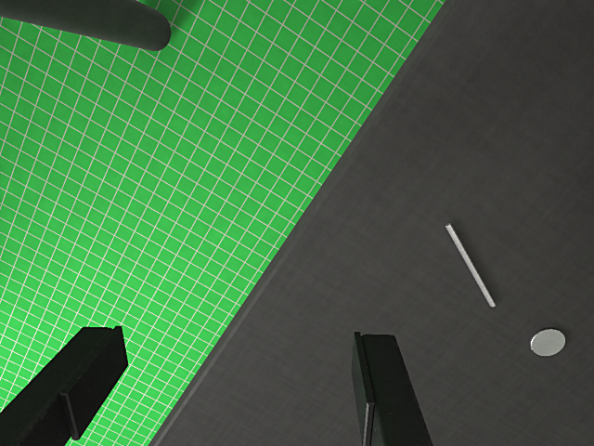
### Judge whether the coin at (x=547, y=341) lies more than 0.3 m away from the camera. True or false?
false

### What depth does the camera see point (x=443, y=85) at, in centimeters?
It's roughly 17 cm from the lens.

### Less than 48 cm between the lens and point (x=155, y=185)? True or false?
false

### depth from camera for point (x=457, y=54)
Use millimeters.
Looks like 167 mm.

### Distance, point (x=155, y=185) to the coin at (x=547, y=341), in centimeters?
Estimated: 97 cm.

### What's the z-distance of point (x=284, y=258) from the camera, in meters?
0.21 m.

